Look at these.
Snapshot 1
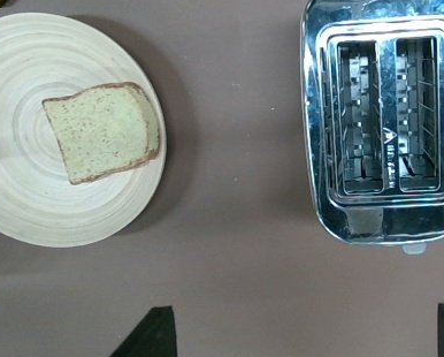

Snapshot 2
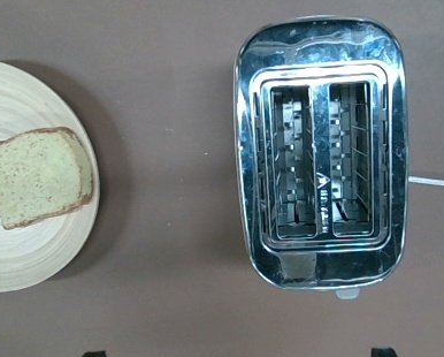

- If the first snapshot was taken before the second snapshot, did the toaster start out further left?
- no
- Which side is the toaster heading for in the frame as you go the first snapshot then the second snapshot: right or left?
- left
